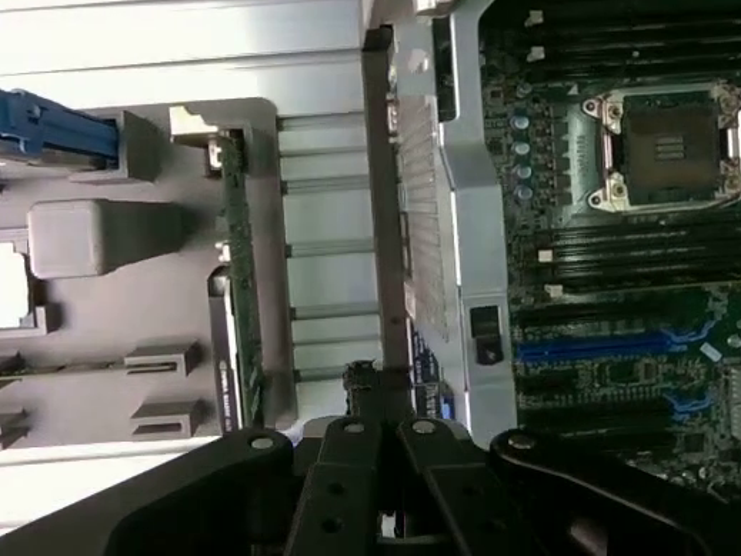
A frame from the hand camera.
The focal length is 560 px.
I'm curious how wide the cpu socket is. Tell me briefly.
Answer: Just about 8.2 centimeters.
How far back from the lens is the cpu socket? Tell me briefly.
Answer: It's roughly 33.6 centimeters from the lens.
